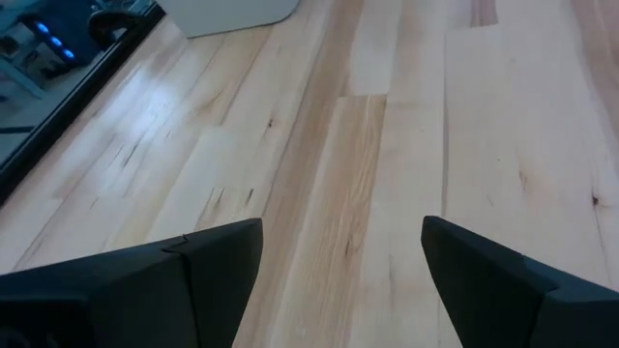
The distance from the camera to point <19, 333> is 4 cm.
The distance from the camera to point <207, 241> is 8 cm.
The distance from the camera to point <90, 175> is 33 cm.
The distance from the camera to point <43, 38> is 257 cm.
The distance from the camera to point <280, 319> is 18 cm.
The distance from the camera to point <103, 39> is 51 cm.
